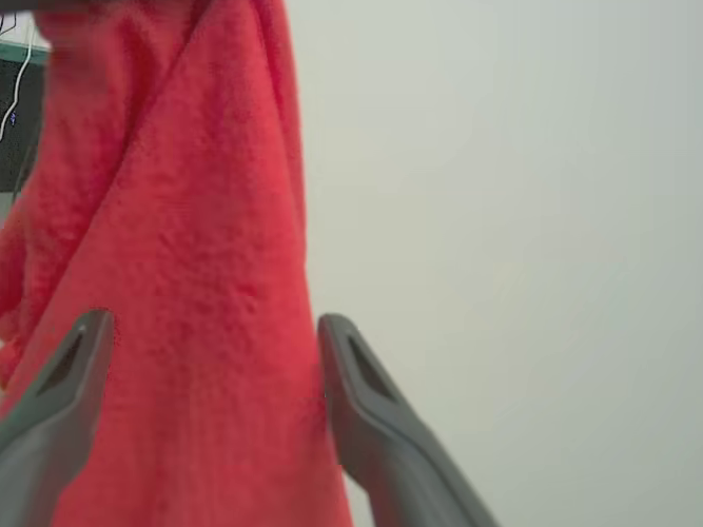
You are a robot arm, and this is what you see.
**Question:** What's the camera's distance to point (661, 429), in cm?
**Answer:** 57.1 cm.

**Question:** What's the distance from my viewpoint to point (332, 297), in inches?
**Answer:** Roughly 27.6 in.

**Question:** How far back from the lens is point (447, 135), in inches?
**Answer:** Approximately 24.5 in.

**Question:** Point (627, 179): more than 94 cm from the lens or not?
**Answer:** No

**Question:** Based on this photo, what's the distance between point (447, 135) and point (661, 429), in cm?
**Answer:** They're about 36.6 cm apart.

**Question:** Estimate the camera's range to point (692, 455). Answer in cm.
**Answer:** 56.2 cm.

